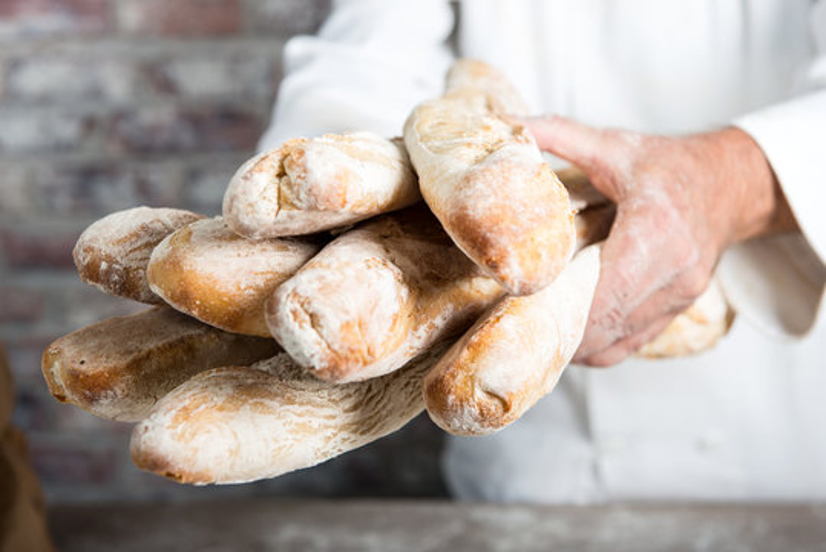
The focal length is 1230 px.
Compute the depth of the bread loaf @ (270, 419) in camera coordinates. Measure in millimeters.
About 587 millimeters from the camera.
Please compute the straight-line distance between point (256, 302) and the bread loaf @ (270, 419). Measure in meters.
It comes to 0.057 meters.
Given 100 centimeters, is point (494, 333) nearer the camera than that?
Yes
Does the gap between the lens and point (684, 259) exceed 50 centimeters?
Yes
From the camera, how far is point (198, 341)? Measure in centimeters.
63.5 centimeters, roughly.
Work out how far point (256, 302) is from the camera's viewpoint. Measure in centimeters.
It's 57.7 centimeters away.
